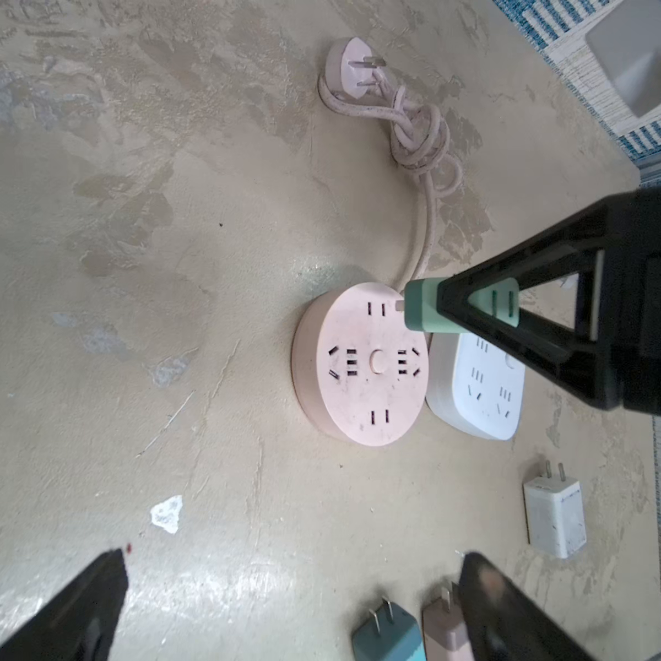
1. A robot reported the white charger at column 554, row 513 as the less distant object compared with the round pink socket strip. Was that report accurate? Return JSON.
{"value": "no"}
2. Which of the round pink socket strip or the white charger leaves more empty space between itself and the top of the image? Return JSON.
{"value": "the white charger"}
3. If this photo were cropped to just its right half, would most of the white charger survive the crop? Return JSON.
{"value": "yes"}
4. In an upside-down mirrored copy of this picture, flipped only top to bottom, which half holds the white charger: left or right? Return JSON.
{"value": "right"}
